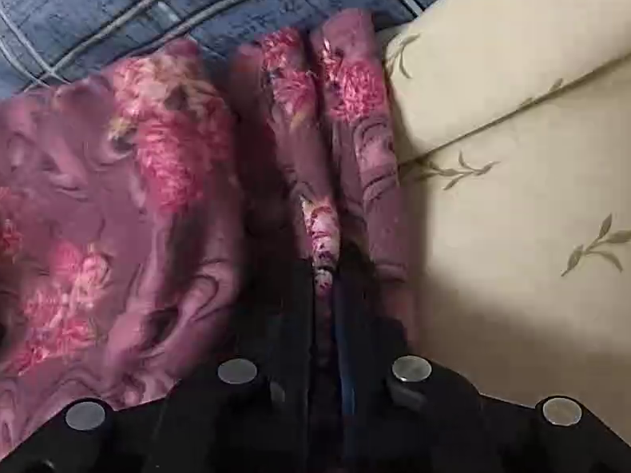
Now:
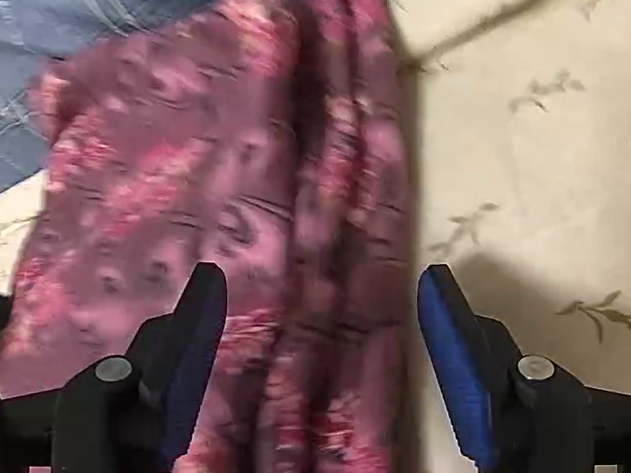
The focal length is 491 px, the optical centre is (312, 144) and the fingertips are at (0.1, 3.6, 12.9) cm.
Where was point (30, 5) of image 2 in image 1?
out of view
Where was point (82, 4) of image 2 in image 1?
out of view
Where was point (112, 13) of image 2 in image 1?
[31, 65]
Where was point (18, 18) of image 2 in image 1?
out of view
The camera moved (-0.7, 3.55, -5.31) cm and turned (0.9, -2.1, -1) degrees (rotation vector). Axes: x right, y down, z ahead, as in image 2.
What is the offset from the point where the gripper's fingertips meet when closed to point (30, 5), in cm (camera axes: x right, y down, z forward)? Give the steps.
Match in image 1: out of view, so can't triangulate
Depth by eye ≈ 25.3 cm
Right of the camera ≈ -17.1 cm
Down from the camera ≈ -8.4 cm
Offset = (right, down, depth) - fingertips = (-17.1, -8.4, 25.3) - (0.1, 3.6, 12.9) = (-17.2, -12.0, 12.4) cm
Would the fingertips close on that exact spot? no
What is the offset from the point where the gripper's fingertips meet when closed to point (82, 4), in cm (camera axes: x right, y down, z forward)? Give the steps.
Match in image 1: out of view, so can't triangulate
Depth by eye ≈ 24.4 cm
Right of the camera ≈ -12.8 cm
Down from the camera ≈ -7.8 cm
Offset = (right, down, depth) - fingertips = (-12.8, -7.8, 24.4) - (0.1, 3.6, 12.9) = (-12.9, -11.4, 11.5) cm
Would the fingertips close on that exact spot? no
